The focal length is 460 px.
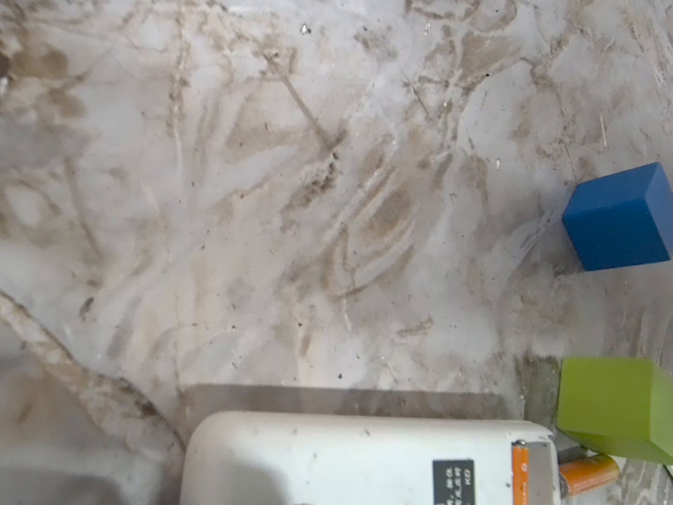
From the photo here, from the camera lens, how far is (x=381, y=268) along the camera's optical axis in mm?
155

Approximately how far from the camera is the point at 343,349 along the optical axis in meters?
0.139

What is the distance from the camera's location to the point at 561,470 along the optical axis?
199 mm

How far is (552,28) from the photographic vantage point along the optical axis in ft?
0.884

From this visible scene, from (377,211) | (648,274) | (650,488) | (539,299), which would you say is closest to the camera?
(377,211)

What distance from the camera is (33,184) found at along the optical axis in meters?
0.085

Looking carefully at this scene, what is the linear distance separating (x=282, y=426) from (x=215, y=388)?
0.019 metres

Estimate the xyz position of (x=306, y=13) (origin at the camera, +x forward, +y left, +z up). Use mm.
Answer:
(150, 11, 70)

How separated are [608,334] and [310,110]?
0.194 metres

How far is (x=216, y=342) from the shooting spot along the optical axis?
0.359ft

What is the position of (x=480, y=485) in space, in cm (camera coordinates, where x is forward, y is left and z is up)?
(14.1, -3.9, -6.2)

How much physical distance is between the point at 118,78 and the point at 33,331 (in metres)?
0.059

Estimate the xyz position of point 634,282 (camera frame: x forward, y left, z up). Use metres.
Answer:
(0.290, -0.150, -0.016)

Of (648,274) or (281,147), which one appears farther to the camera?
(648,274)

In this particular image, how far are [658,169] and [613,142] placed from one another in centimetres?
6.6

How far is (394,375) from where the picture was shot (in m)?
0.152

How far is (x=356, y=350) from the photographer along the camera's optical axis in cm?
14.2

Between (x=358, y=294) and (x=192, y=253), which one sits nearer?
(x=192, y=253)

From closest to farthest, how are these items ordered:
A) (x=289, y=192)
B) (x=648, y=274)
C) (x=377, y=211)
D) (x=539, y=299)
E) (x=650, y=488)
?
(x=289, y=192), (x=377, y=211), (x=539, y=299), (x=650, y=488), (x=648, y=274)

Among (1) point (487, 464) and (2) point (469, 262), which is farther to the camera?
(2) point (469, 262)

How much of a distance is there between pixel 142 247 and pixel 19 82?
0.138 feet

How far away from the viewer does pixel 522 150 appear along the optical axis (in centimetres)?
23.0

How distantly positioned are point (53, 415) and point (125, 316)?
2.4 centimetres
